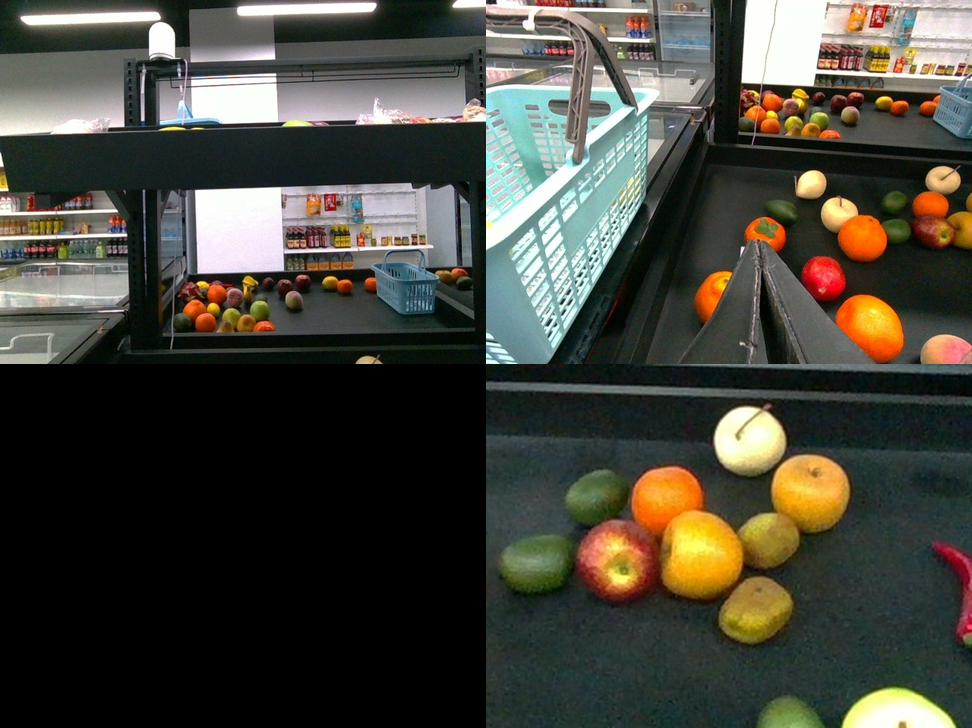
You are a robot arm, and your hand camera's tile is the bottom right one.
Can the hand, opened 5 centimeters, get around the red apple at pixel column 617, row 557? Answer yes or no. no
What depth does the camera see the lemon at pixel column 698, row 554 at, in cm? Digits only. 69.3
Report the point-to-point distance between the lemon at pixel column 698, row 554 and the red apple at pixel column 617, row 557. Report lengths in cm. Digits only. 7.6
